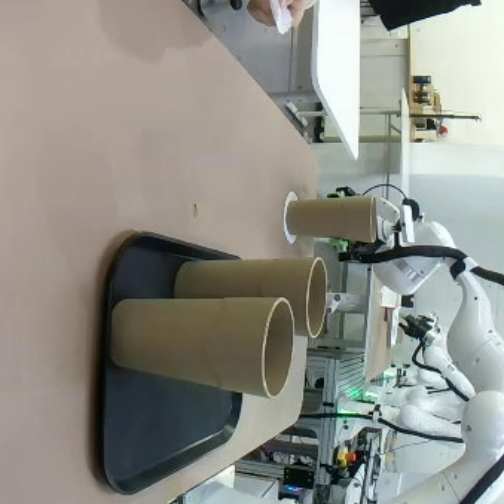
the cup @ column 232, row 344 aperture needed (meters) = 0.07
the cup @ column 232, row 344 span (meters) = 0.17
